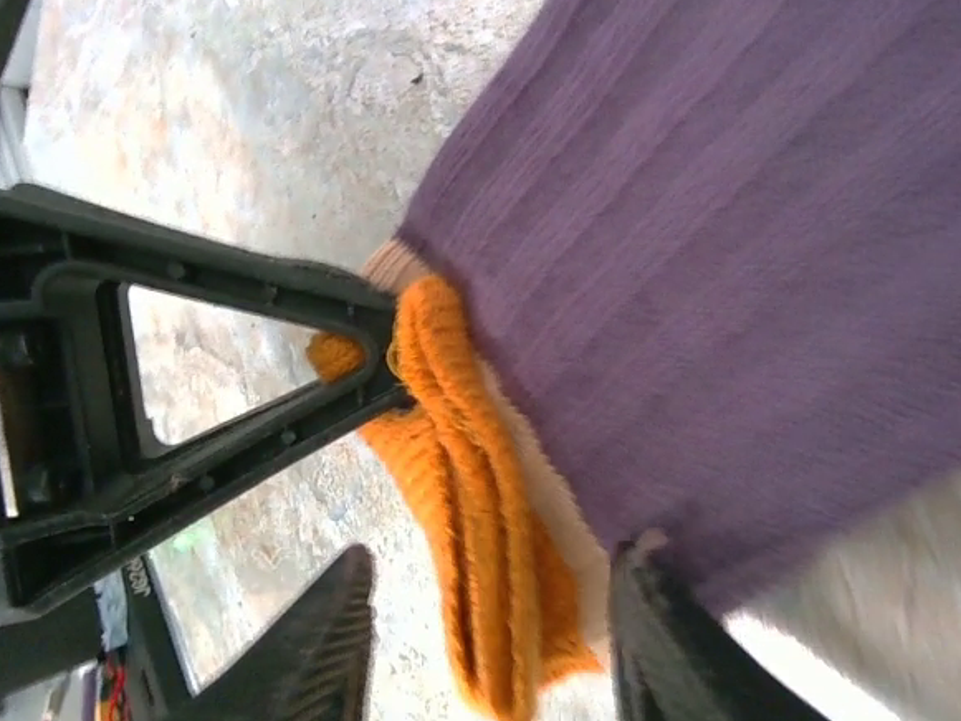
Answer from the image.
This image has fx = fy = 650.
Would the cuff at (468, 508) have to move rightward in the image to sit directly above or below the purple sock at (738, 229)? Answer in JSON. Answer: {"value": "yes"}
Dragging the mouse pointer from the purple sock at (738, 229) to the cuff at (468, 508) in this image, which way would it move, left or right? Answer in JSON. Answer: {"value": "left"}
